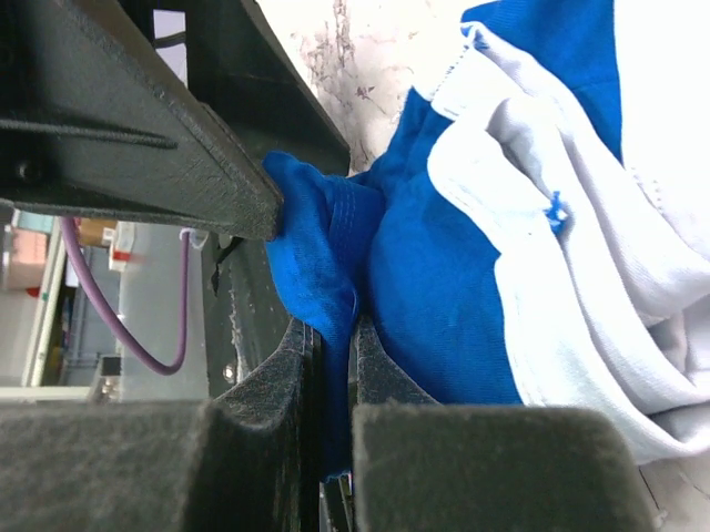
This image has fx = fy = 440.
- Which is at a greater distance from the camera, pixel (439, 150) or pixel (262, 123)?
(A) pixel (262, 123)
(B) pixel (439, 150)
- A
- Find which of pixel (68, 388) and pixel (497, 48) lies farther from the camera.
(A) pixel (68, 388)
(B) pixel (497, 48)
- A
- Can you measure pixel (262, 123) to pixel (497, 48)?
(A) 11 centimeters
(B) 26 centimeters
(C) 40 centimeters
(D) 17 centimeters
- A
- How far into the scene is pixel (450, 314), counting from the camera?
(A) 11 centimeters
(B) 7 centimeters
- A
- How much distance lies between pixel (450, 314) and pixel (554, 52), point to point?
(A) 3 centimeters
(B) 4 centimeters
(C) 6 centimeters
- C
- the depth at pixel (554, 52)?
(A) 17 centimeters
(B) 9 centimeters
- B
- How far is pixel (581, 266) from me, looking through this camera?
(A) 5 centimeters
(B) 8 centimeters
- B
